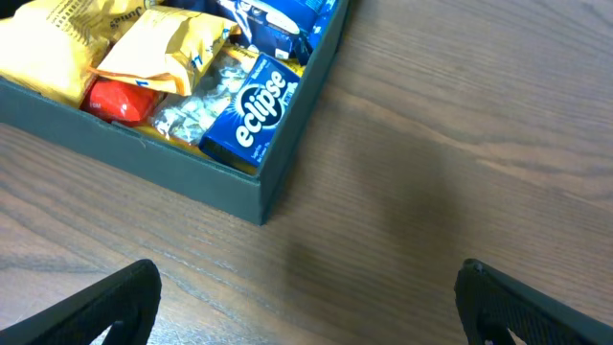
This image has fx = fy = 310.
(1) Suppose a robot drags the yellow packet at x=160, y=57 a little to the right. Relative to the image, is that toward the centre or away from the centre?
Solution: toward the centre
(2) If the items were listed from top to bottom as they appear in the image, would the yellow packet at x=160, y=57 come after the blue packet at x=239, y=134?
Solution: no
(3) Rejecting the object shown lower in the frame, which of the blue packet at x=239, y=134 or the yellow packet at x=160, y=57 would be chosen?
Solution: the yellow packet
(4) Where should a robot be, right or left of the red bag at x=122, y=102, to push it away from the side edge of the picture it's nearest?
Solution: left
